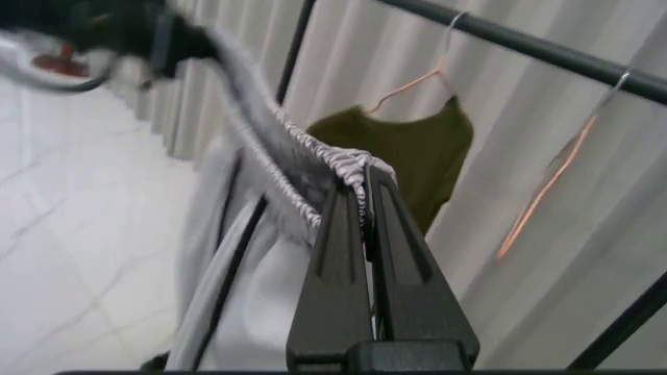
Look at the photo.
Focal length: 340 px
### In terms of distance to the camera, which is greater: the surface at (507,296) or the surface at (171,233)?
The surface at (171,233)

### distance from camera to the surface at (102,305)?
110.5 cm

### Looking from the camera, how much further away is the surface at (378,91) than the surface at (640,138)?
41.9 cm

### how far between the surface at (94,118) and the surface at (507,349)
253.1 cm

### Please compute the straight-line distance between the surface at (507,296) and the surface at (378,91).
84.4 cm

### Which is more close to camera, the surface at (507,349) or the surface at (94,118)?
The surface at (507,349)

